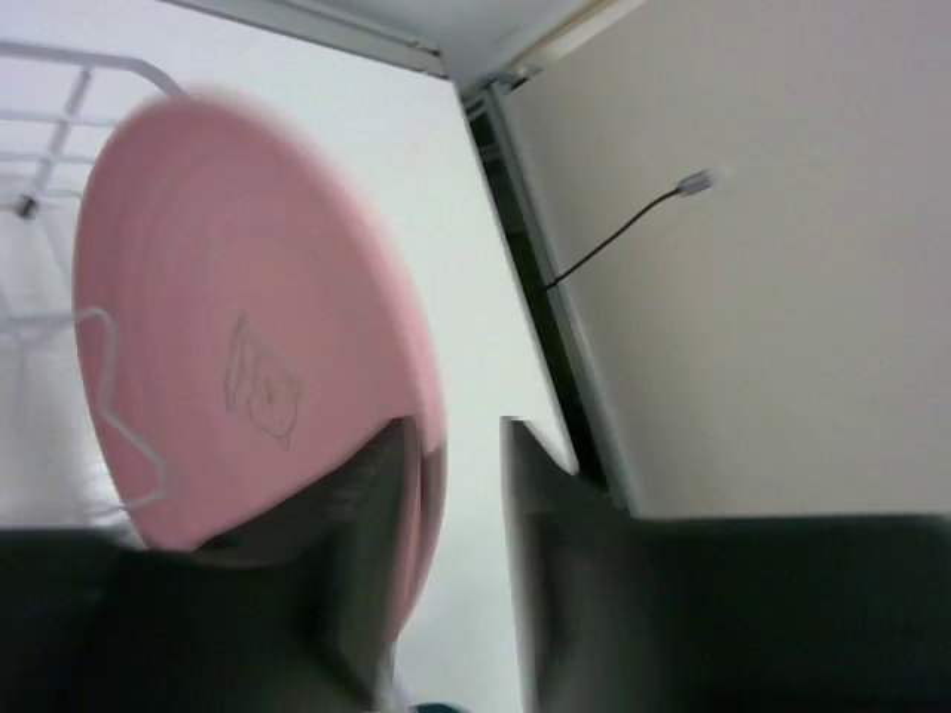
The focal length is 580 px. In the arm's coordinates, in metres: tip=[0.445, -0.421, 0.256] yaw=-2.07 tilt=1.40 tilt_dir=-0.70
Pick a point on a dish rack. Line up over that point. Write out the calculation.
Dish rack: pixel (54, 483)
Where the gripper would land: (190, 507)
Error right in the picture ≈ -0.031 m
Error up in the picture ≈ 0.019 m
Picture right, in the arm's axes = (cos(yaw), sin(yaw)) = (cos(-2.07), sin(-2.07)) = (-0.479, -0.878)
Picture up, in the arm's axes = (-sin(yaw), cos(yaw)) = (0.878, -0.479)
Move = error right * picture right + error up * picture up = -0.031 * (-0.479, -0.878) + 0.019 * (0.878, -0.479) = (0.032, 0.018) m
Goal = tip + move = (0.445, -0.421) + (0.032, 0.018) = (0.477, -0.403) m
Distance to move = sqrt(0.032^2 + 0.018^2) = 0.037 m
Already lined up (within 0.02 m)? 0.037 >= 0.02, so no
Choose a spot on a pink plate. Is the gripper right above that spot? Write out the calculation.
Pink plate: pixel (256, 293)
Where the gripper would land: (190, 507)
Error right in the picture ≈ -0.022 m (measured parallel to the ground, though from here the point appears right of the landing spot)
Error up in the picture ≈ 0.062 m
Picture right, in the arm's axes = (cos(yaw), sin(yaw)) = (cos(-2.07), sin(-2.07)) = (-0.479, -0.878)
Picture up, in the arm's axes = (-sin(yaw), cos(yaw)) = (0.878, -0.479)
Move = error right * picture right + error up * picture up = -0.022 * (-0.479, -0.878) + 0.062 * (0.878, -0.479) = (0.065, -0.010) m
Goal = tip + move = (0.445, -0.421) + (0.065, -0.010) = (0.510, -0.431) m
Distance to move = sqrt(0.065^2 + (-0.010)^2) = 0.066 m
Lined up (within 0.02 m)? 0.066 >= 0.02, so no
